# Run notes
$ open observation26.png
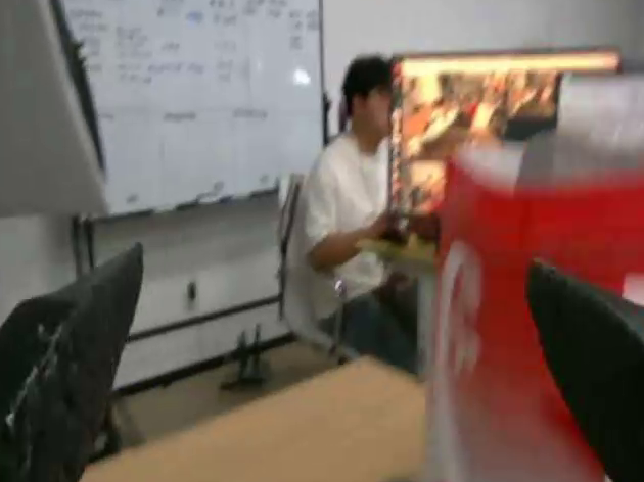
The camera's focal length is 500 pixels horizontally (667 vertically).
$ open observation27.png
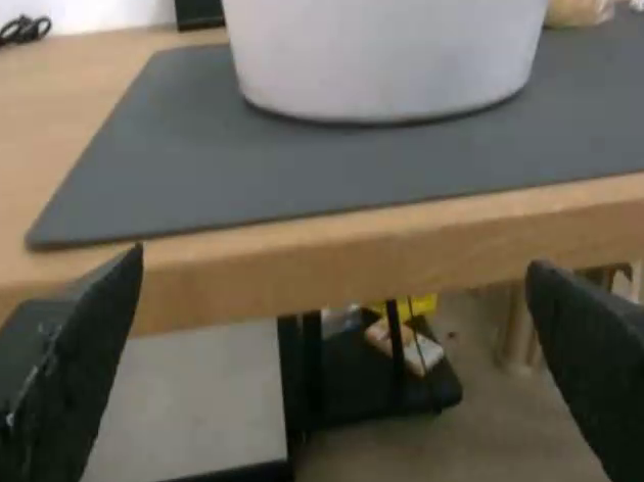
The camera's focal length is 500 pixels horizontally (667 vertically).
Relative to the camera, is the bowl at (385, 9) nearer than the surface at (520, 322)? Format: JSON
{"estimate": true}
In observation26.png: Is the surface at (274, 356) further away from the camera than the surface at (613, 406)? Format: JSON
{"estimate": true}
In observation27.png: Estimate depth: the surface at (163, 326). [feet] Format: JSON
{"estimate_ft": 0.6}
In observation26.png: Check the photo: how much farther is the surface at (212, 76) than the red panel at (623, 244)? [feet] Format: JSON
{"estimate_ft": 8.8}
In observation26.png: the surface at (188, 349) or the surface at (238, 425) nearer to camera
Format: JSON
{"estimate": "surface at (238, 425)"}
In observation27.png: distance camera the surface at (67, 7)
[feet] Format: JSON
{"estimate_ft": 2.4}
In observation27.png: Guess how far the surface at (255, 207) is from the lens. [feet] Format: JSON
{"estimate_ft": 0.7}
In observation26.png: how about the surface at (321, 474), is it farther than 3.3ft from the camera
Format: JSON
{"estimate": false}
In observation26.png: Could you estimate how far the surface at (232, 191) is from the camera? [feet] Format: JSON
{"estimate_ft": 9.9}
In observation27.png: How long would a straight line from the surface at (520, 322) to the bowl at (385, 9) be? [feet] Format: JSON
{"estimate_ft": 4.1}
